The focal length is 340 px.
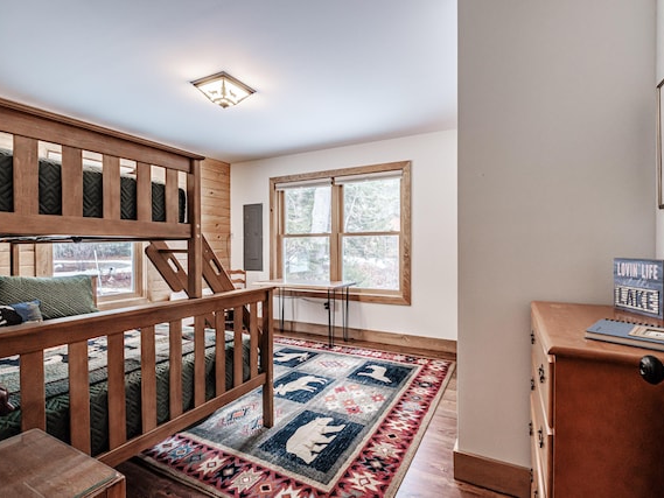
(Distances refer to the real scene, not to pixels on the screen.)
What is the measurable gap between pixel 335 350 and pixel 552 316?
2.75 m

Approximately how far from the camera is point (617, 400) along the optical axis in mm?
746

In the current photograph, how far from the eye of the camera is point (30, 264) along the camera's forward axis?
121 inches

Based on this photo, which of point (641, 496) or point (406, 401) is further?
point (406, 401)

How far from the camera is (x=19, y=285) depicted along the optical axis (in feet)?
7.40

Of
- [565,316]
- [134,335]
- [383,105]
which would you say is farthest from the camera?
[383,105]

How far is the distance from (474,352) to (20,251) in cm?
365

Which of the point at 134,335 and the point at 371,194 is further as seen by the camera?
the point at 371,194

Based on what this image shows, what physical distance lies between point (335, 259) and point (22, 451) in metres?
3.48

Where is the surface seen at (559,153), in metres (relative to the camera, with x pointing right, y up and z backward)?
(0.97, 0.41, -1.40)

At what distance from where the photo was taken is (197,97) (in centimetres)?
281

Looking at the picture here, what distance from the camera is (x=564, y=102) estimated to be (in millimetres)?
1397

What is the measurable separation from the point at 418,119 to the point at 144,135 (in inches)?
116

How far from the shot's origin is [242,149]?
4.32 metres

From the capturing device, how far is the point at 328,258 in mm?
4360

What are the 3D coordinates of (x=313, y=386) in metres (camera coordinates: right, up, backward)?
(-0.14, -1.09, -2.70)

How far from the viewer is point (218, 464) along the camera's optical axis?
1.76 metres

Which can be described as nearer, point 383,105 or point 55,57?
point 55,57

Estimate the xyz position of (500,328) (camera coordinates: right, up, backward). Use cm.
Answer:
(77, -36, -152)

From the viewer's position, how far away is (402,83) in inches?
101

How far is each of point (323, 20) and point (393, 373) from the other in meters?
2.65

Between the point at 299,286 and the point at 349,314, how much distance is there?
79 centimetres

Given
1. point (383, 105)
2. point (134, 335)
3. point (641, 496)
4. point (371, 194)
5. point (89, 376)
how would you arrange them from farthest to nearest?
point (371, 194)
point (383, 105)
point (134, 335)
point (89, 376)
point (641, 496)
